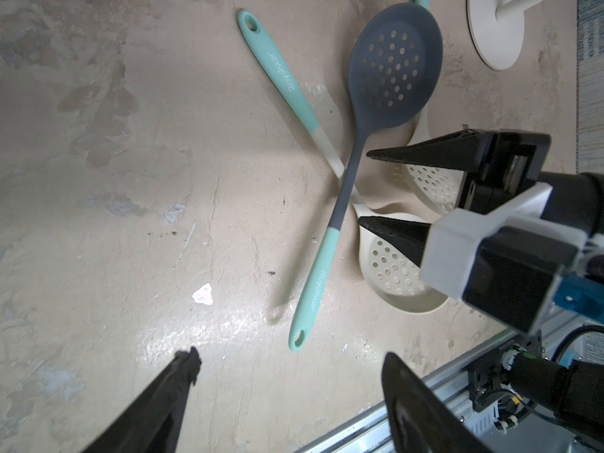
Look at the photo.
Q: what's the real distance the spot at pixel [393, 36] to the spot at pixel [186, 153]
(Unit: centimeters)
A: Roughly 22.6 cm.
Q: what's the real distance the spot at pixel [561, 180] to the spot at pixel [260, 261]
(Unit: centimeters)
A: Roughly 22.0 cm.
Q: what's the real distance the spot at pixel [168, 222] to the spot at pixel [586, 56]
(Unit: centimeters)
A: Roughly 83.7 cm.
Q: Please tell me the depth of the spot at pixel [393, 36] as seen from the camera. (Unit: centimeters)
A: Somewhere near 25.2 cm.
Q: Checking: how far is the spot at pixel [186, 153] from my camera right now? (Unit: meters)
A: Around 0.203 m.
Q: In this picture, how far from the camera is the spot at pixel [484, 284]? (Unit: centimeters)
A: About 10.9 cm.
